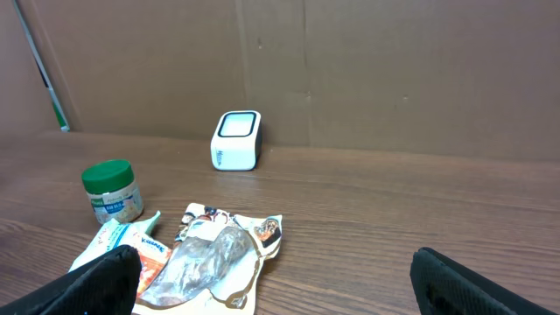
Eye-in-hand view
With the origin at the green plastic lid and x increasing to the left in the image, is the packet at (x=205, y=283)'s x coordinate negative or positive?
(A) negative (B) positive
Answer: (A)
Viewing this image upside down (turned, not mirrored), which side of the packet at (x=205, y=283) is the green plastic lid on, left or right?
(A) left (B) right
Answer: (B)
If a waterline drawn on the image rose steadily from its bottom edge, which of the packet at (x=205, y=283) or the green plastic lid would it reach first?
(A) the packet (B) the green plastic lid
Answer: (A)
